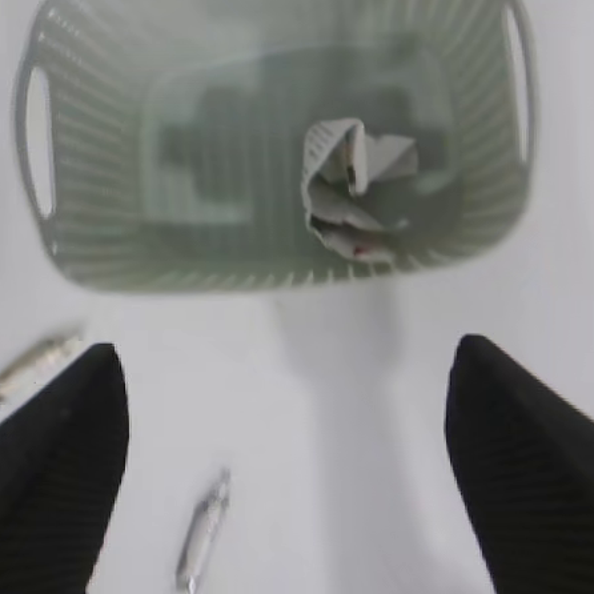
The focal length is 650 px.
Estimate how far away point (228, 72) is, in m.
0.36
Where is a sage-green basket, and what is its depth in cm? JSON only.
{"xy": [187, 71], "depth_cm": 36.1}
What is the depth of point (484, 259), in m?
0.34
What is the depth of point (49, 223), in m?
0.28
